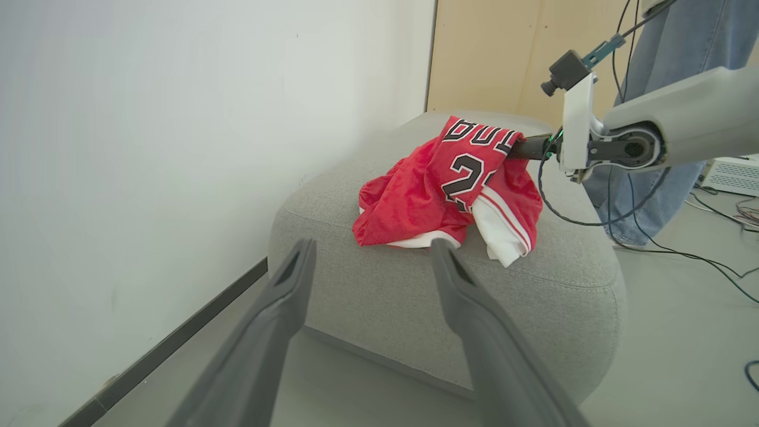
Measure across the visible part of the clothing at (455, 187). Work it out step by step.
Real size ≈ 21.8 cm
Endpoints: (379, 177), (540, 200)
Apparent size = √((540 − 379)² + (200 − 177)²) = 163 px
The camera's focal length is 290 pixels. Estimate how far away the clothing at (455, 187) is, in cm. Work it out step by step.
Depth = focal length × real size / apparent size = 290 × 21.8 / 163 = 38.8 cm
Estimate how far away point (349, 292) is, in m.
0.46
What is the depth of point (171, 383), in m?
0.56
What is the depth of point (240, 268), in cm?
77.6
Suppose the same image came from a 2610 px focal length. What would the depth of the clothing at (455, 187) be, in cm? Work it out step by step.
Depth = focal length × real size / apparent size = 2610 × 21.8 / 163 = 349.1 cm
